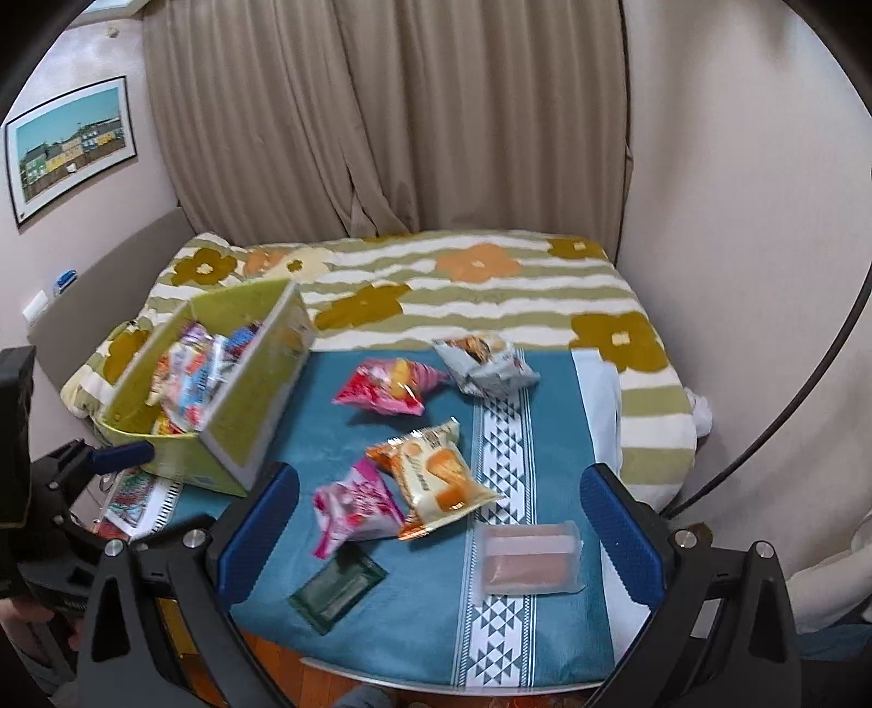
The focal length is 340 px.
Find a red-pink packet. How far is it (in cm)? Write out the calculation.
Location: (390, 387)
Edge pixels: (383, 415), (398, 358)
Size in pixels = √((398 − 383)² + (415 − 358)²) = 59 px
Physical size ≈ 7.0 cm
Depth = focal length × physical size ÷ size in pixels = 340 × 7.0 ÷ 59 = 40.3 cm
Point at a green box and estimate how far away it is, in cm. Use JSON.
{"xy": [246, 392], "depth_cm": 33.6}
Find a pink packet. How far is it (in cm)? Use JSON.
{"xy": [355, 504], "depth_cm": 29.1}
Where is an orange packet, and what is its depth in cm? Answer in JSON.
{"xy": [434, 477], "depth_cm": 29.8}
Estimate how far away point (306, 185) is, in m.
1.30
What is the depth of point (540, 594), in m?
0.24
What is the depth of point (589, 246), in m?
1.11
